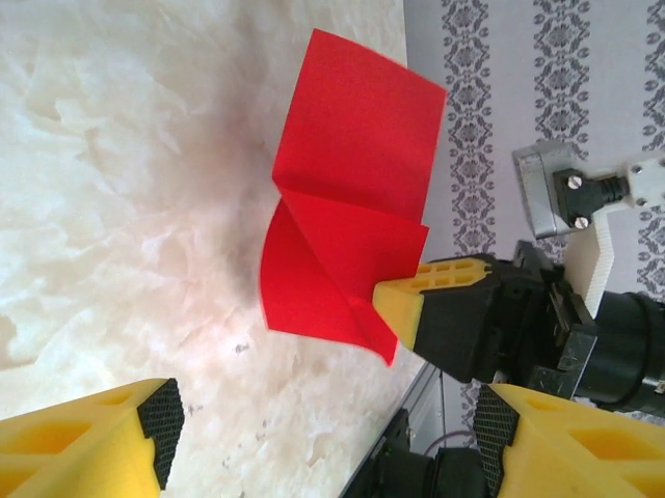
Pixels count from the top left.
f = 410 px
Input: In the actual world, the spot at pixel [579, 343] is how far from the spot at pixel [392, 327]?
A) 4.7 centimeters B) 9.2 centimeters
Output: B)
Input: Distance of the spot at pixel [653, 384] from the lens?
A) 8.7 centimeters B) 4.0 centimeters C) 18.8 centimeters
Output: C)
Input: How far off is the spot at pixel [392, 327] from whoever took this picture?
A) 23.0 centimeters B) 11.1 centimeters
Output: A)
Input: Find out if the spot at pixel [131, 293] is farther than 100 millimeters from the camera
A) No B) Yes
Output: B)
